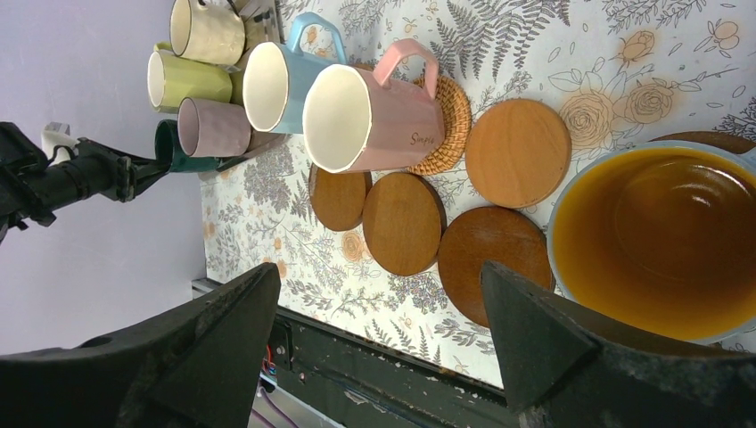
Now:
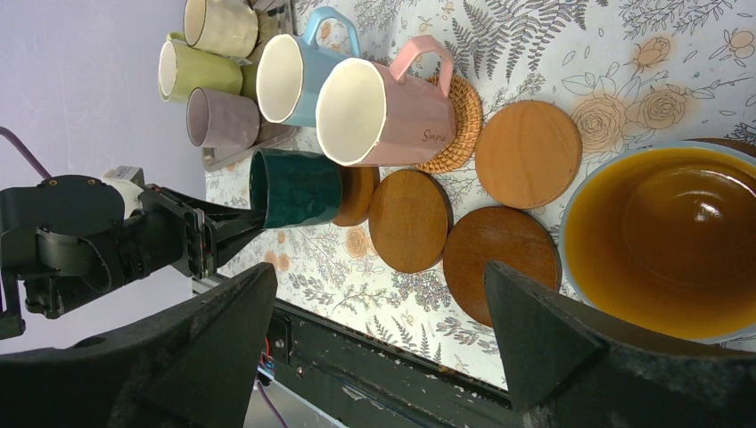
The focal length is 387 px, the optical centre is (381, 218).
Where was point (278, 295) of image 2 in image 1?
[279, 300]
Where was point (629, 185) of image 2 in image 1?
[618, 183]
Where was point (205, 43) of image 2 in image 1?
[192, 52]
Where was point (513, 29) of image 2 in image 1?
[497, 28]
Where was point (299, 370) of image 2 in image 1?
[301, 376]
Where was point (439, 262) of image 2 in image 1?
[435, 264]
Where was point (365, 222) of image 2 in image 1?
[360, 226]
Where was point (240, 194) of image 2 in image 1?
[235, 202]
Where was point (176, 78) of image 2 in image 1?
[164, 88]
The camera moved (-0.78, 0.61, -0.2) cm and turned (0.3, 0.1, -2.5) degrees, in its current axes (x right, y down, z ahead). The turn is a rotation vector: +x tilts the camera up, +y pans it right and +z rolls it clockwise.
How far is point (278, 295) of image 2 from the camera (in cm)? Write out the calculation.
Match in image 1: (279, 300)
Lens distortion: small
With the camera's turn undone = (279, 300) rotated by (-0.3, -0.1, 2.5) degrees = (275, 298)
Parallax in x = 275 - 278 = -3 px, too small to triangulate
Estimated depth ≈ 61.9 cm
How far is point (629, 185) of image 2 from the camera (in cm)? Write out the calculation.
Match in image 1: (618, 183)
Lens distortion: small
With the camera's turn undone = (618, 183) rotated by (-0.3, -0.1, 2.5) degrees = (618, 195)
Parallax in x = 618 - 629 = -11 px
Pixels from centre = 618 - 381 = 237 px
Depth = (focal length · move right - pixels from centre · move ahead) / parallax = (387 · (-0.78) - 237 · (-0.2)) / (-11) = (-301.86 - (-47.4)) / (-11) = -254.46 / (-11) = 23.1 cm
